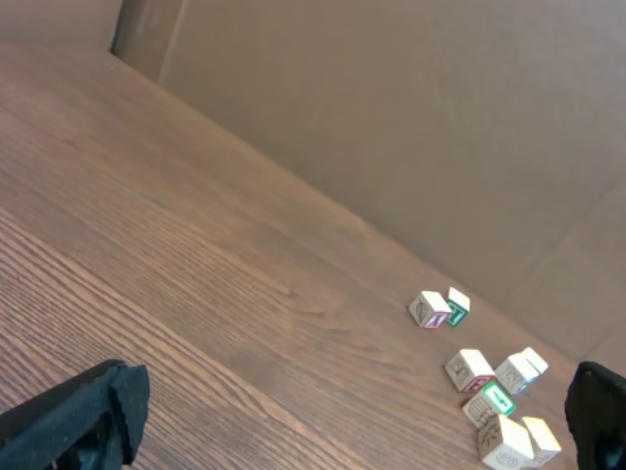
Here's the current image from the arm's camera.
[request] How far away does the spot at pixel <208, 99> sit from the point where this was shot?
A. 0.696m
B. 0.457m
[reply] A.
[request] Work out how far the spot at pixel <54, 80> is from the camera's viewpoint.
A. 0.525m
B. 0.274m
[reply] A.
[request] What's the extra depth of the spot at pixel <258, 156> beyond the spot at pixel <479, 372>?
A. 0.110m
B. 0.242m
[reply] B.
